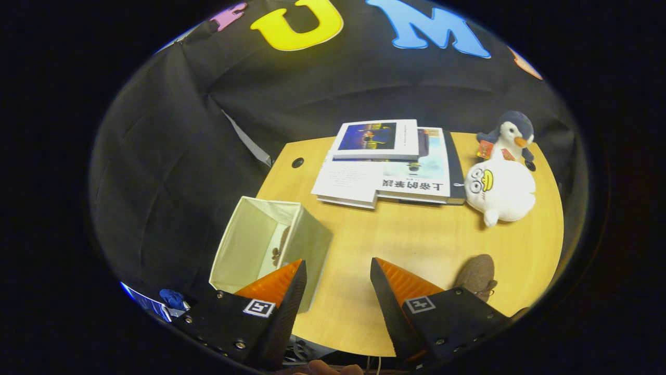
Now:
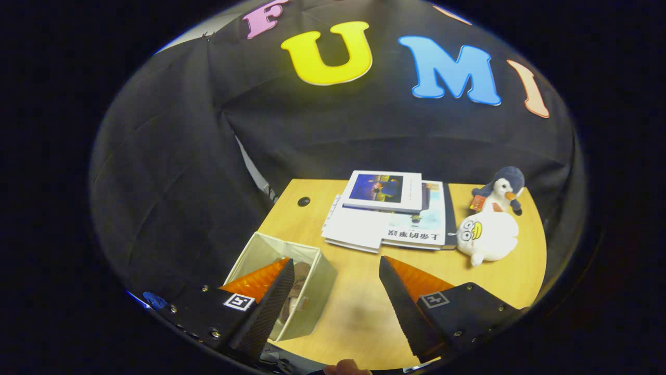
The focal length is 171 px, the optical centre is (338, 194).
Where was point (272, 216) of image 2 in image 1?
[268, 182]
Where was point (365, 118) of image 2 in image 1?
[348, 72]
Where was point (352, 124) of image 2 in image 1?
[336, 79]
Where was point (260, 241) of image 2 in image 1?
[249, 206]
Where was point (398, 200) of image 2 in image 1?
[392, 146]
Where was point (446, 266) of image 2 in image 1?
[456, 225]
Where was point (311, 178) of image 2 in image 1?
[304, 139]
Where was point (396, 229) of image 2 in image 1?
[391, 178]
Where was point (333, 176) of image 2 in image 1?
[325, 133]
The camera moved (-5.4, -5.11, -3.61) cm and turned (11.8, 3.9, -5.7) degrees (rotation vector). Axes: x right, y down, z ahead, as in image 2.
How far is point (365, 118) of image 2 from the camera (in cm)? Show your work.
Match in image 1: (348, 72)
Lens distortion: too large to triangulate
Depth by eye: about 54.9 cm
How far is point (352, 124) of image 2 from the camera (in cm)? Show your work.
Match in image 1: (336, 79)
Lens distortion: too large to triangulate
Depth by eye: about 58.2 cm
